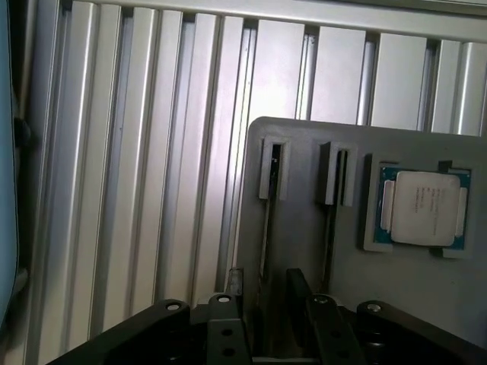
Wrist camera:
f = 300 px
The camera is 195 millimeters above the table.
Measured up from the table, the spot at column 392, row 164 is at 18 millimeters.
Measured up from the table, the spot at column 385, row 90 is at 0 millimeters.
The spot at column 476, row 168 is 18 millimeters above the table.
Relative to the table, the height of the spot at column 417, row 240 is 22 millimeters.
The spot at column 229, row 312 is 98 millimeters above the table.
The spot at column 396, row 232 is 22 millimeters above the table.
